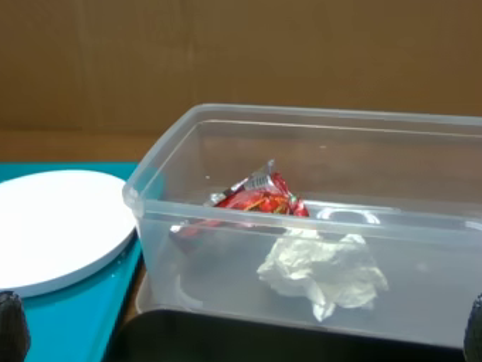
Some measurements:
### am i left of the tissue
yes

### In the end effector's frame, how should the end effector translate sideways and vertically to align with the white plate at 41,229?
left 19.3 centimetres, down 17.8 centimetres

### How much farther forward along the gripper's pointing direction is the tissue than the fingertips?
around 16.7 centimetres

